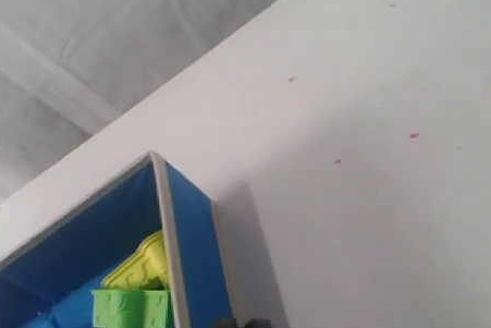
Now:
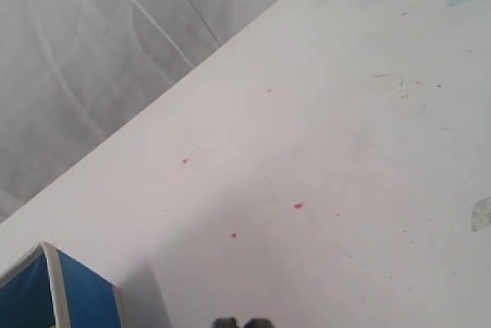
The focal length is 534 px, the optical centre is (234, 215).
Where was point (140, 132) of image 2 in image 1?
[245, 47]
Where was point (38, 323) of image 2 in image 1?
[140, 229]
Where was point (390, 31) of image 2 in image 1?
out of view
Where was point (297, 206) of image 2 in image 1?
[413, 136]
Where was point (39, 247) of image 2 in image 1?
[147, 156]
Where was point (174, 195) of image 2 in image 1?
[277, 115]
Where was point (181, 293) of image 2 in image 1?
[279, 215]
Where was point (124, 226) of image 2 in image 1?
[223, 143]
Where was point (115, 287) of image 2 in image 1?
[213, 202]
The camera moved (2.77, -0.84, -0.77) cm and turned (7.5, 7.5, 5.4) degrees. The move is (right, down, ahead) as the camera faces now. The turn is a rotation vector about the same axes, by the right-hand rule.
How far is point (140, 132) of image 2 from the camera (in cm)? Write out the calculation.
In image 1: (245, 47)
Lens distortion: small
With the camera's turn undone = (245, 47) rotated by (-7.5, -7.5, -5.4) degrees = (163, 123)
Disparity in x = 163 − 140 = 23 px
Pixels from centre = 163 − 234 = -71 px
Depth = (focal length × move right − pixels from centre × move ahead) / disparity = (534 × 2.77 − (-71) × (-0.77)) / 23 = (1479.18 − 54.67) / 23 = 1424.51 / 23 = 61.9 cm
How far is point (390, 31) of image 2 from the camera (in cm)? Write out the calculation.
In image 1: out of view, so can't triangulate
Estimated depth ≈ 51.6 cm
